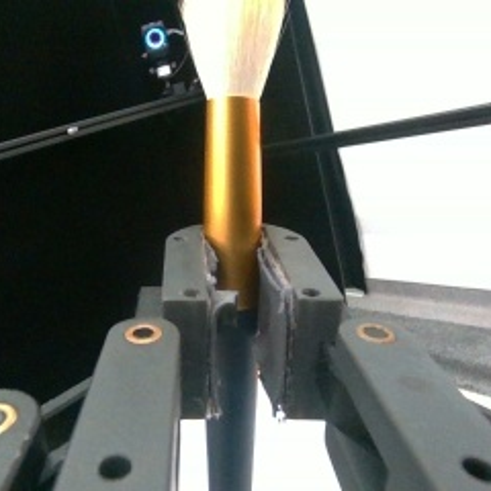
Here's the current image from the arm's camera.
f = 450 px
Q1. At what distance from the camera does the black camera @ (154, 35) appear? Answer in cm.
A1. Approximately 133.3 cm.

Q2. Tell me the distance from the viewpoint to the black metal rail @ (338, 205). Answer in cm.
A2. I'd estimate 173.5 cm.

